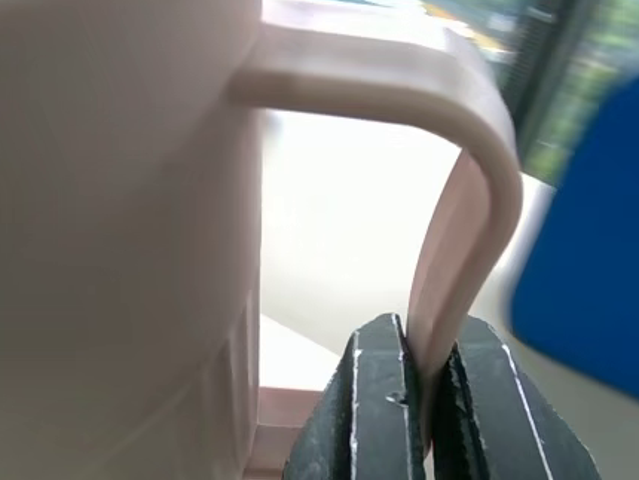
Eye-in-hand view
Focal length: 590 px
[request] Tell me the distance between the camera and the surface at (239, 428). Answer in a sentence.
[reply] The surface at (239, 428) lies at roughly 10.6 cm from the camera.
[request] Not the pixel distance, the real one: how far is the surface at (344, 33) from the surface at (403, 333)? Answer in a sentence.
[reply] Going straight from the surface at (344, 33) to the surface at (403, 333) covers 4.0 cm.
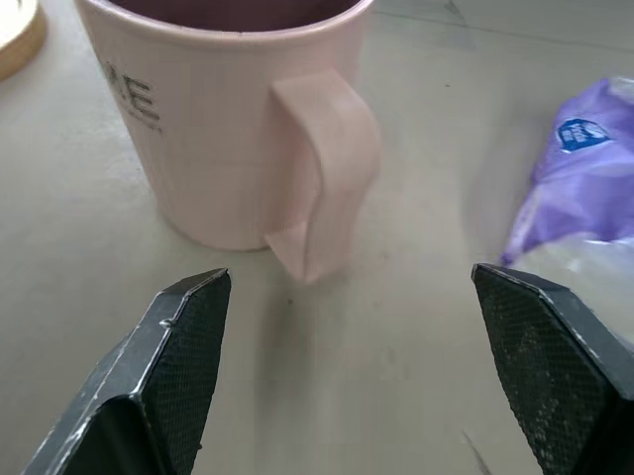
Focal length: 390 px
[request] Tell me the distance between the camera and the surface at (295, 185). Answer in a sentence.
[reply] The surface at (295, 185) lies at roughly 12.6 cm from the camera.
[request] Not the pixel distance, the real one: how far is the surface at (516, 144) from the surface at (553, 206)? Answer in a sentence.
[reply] Going straight from the surface at (516, 144) to the surface at (553, 206) covers 6.3 cm.
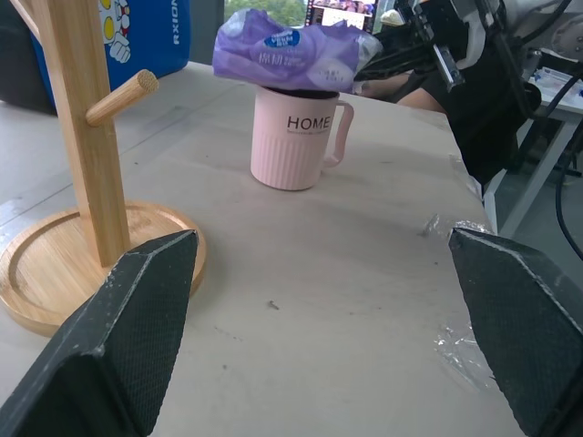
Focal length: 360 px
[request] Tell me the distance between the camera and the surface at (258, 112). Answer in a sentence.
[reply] The surface at (258, 112) lies at roughly 33.2 cm from the camera.
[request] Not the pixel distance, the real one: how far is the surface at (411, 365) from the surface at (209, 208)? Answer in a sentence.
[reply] Going straight from the surface at (411, 365) to the surface at (209, 208) covers 20.2 cm.
